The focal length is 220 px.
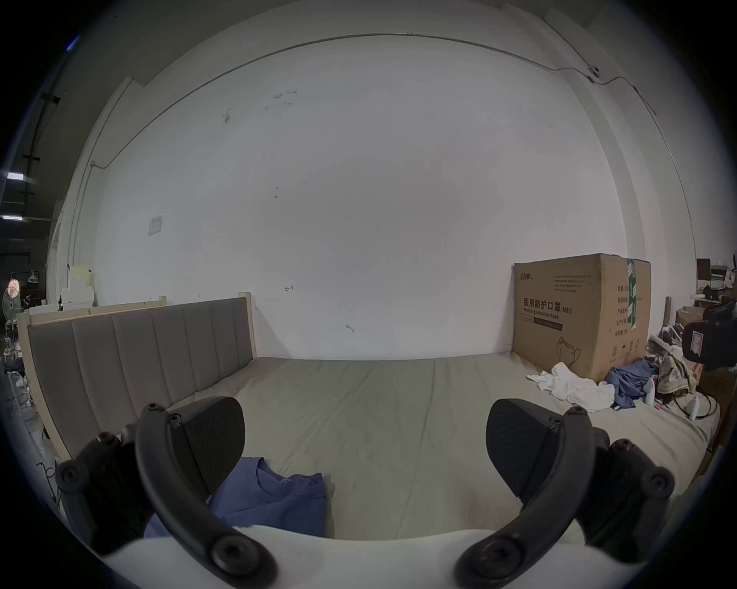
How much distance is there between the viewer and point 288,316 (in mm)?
1163

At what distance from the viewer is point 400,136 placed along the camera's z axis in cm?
105.7

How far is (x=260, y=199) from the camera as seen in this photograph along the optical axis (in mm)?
1138

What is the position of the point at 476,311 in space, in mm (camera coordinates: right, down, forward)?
(584, 87, 1089)

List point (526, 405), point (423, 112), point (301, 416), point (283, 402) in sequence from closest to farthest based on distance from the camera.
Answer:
1. point (526, 405)
2. point (301, 416)
3. point (283, 402)
4. point (423, 112)

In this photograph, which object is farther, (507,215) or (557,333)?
(507,215)

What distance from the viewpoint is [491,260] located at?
1.065 m

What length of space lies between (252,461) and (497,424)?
52.1cm

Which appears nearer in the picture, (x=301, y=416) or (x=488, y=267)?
(x=301, y=416)

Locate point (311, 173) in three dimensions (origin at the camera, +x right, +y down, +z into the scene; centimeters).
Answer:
(-32.7, -70.5, 110.7)

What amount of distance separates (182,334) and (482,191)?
1.601 metres

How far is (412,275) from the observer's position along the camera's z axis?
110.3 centimetres

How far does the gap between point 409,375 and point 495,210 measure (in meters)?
1.004

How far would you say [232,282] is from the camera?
1177 millimetres

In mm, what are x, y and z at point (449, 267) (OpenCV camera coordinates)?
(422, -147, 1086)

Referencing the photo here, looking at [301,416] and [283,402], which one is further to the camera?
[283,402]

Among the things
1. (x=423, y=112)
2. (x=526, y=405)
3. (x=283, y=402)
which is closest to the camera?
(x=526, y=405)

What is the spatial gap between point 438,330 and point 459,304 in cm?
17.6

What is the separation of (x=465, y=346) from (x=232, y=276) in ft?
4.690

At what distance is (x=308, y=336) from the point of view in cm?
116.0

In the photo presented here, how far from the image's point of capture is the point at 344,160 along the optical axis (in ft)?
3.576

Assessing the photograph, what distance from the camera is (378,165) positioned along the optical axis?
107.8 centimetres

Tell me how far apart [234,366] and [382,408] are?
0.782m
